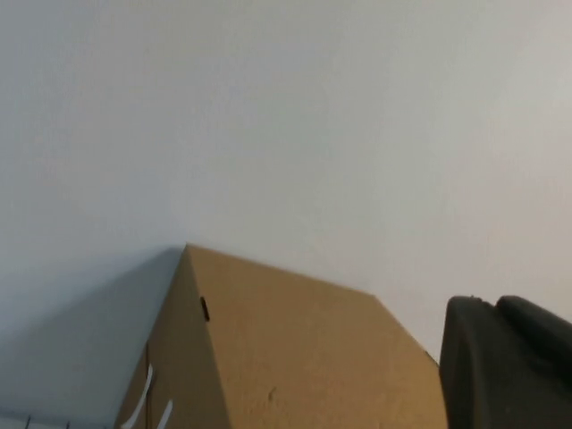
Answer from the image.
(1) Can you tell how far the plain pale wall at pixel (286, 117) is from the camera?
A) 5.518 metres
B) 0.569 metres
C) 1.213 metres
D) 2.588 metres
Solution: B
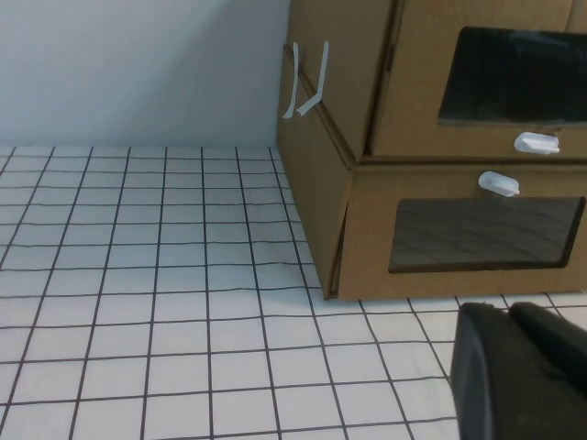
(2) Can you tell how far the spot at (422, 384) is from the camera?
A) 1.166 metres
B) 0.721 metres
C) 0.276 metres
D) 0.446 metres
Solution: D
